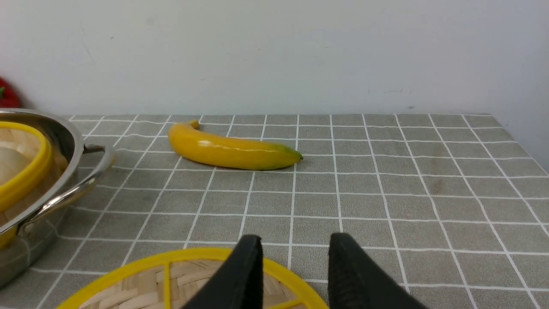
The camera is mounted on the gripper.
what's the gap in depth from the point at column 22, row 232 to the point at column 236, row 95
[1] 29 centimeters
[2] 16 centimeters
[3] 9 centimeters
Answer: [1] 29 centimeters
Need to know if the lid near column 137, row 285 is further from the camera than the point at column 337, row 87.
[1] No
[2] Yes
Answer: [1] No
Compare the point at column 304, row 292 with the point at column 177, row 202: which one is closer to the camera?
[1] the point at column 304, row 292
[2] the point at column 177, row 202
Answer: [1] the point at column 304, row 292
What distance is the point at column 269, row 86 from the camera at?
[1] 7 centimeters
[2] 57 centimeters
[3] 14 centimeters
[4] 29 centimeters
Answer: [2] 57 centimeters
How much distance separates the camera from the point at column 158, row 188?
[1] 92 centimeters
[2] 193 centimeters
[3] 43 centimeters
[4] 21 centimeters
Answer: [3] 43 centimeters
